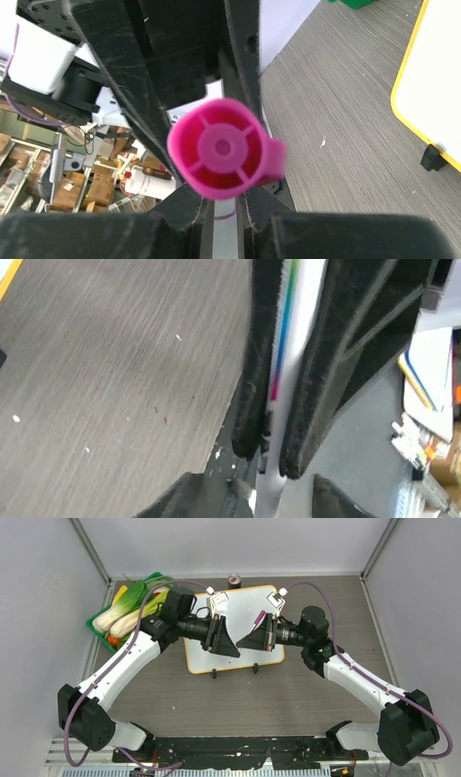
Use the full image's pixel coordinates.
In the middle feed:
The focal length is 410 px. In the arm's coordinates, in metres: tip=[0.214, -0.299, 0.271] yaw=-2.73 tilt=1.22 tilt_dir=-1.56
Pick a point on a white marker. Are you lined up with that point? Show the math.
White marker: at (293, 335)
Going straight down, the gripper lands at: (25, 491)
Gap right in the image ≈ -0.024 m (measured in the arm's xy plane; from this camera angle, the point appears right of the landing spot)
Gap up in the image ≈ 0.038 m
Image right, in the arm's axes = (cos(yaw), sin(yaw)) = (cos(-2.73), sin(-2.73)) = (-0.916, -0.400)
Image up, in the arm's axes = (-sin(yaw), cos(yaw)) = (0.400, -0.916)
Move = gap right · image right + gap up · image up = -0.024 · (-0.916, -0.400) + 0.038 · (0.400, -0.916) = (0.037, -0.025) m
New position = tip + move = (0.214, -0.299) + (0.037, -0.025) = (0.251, -0.324) m
Length of the move = √(0.037² + (-0.025)²) = 0.045 m
Lined up (within 0.02 m)? 0.045 ≥ 0.02, so no
